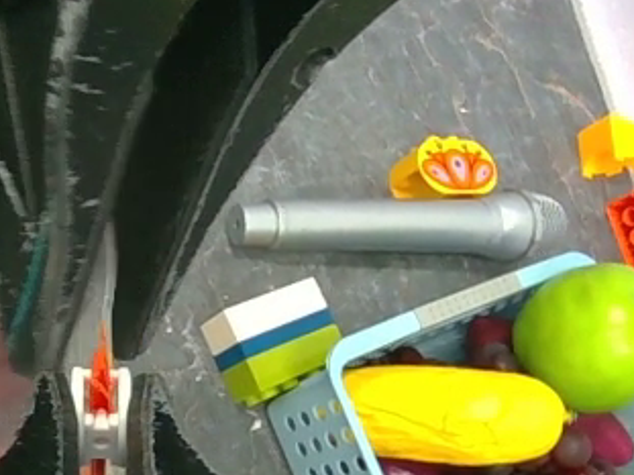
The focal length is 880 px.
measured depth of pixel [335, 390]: 17.3 inches
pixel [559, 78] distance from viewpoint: 29.8 inches
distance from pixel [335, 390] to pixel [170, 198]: 11.1 inches
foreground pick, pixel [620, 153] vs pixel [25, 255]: pixel [25, 255]
